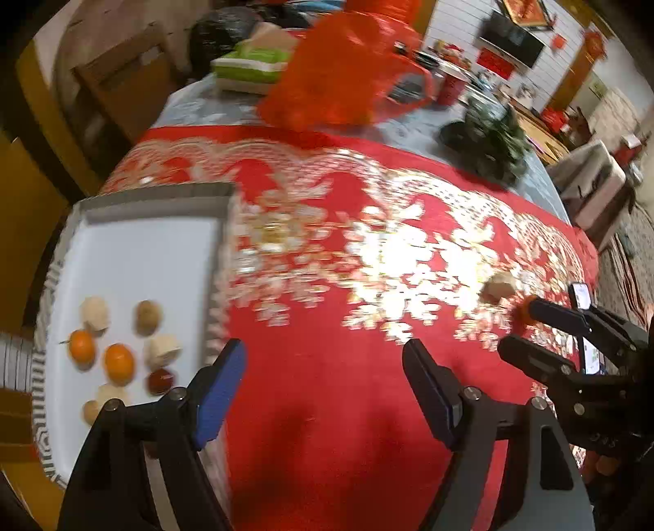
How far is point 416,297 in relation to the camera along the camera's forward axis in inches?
8.68

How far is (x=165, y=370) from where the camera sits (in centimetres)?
15.6

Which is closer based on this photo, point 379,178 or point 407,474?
point 407,474

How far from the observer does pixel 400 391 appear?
18.5 centimetres

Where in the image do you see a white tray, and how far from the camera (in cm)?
[135, 262], 19.9 cm

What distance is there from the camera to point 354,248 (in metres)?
0.233

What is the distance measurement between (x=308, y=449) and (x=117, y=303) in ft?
0.711

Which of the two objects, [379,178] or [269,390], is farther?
[379,178]

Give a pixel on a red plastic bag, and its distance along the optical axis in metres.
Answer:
[348, 70], 0.207 metres

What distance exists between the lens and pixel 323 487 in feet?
0.477

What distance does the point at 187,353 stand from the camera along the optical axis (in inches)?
6.88

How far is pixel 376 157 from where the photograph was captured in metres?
0.291

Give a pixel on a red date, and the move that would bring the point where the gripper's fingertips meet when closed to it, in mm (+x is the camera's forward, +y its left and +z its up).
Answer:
(160, 380), offset (20, 126, -47)

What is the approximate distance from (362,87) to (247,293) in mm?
241

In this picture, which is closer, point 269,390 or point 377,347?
point 269,390

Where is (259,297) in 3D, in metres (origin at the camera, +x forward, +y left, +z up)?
(0.204, 0.055, -0.019)

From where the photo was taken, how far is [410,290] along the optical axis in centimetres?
22.3

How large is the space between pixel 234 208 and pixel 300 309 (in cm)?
10.1

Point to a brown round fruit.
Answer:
(148, 313)

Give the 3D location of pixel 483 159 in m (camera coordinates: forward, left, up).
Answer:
(0.316, -0.257, 0.187)

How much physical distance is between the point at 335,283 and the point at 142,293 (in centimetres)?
18.2
